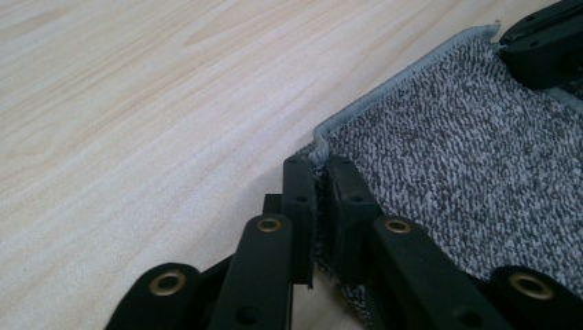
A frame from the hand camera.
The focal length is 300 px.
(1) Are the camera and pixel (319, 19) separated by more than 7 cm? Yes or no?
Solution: Yes
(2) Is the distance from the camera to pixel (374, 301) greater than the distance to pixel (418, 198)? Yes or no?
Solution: No
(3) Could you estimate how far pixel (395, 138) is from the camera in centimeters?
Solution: 10.2 cm
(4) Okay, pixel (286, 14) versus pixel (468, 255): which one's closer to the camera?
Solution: Pixel (468, 255)
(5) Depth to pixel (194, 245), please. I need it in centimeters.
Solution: 10.8 cm
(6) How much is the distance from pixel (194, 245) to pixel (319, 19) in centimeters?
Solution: 12.0 cm
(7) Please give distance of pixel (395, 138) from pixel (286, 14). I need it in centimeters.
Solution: 8.9 cm
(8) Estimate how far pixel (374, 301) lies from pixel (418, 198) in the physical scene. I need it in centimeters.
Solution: 3.9 cm
